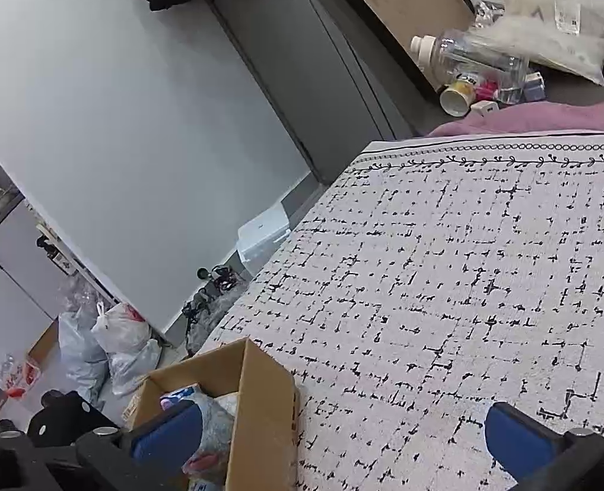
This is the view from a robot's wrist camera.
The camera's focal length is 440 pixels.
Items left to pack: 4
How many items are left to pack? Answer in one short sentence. There are 4 items left to pack.
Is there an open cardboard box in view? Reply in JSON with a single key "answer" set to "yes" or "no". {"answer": "yes"}
Say the depth of the spot at (181, 265). 157.1 centimetres
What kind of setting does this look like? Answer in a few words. A cluttered room indoors
checking depth order, the box located at (264, 423) or the spot at (12, 383) nearer the camera? The box located at (264, 423)
Estimate depth: the spot at (532, 129). 60.7 centimetres
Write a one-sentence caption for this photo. A robot gripper is held near an open cardboard box beside a pale patterned cloth in a cluttered room.
